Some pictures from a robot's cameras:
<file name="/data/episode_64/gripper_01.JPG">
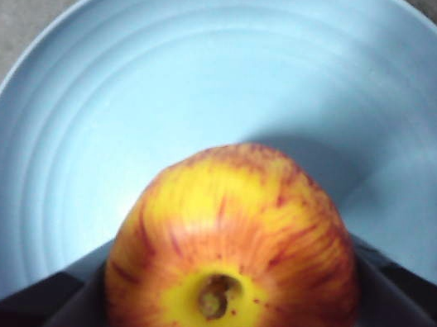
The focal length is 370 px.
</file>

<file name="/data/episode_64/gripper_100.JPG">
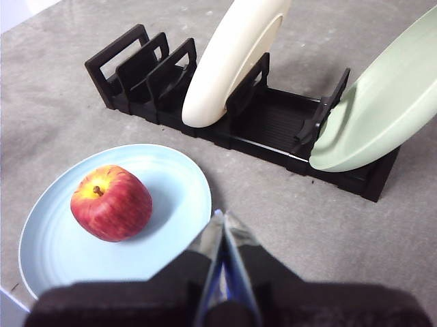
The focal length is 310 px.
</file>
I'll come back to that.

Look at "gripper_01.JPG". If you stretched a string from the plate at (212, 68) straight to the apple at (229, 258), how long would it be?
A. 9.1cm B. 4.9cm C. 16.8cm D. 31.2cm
A
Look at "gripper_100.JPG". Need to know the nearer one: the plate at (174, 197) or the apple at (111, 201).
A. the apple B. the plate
A
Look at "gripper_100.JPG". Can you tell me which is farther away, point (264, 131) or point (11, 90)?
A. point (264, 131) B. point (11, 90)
B
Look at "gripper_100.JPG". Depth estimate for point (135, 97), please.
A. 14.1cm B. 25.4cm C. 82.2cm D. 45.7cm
D
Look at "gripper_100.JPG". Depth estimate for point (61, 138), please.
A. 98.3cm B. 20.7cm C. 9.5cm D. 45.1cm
D
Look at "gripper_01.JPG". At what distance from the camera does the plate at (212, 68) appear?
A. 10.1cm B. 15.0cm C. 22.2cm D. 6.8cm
B
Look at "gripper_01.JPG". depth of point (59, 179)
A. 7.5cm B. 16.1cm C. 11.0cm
B
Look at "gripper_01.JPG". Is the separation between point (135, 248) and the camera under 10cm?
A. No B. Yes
B
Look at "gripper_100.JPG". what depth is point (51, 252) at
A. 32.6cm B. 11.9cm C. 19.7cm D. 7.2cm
A
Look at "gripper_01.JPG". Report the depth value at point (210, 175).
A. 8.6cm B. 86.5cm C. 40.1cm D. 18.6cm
A
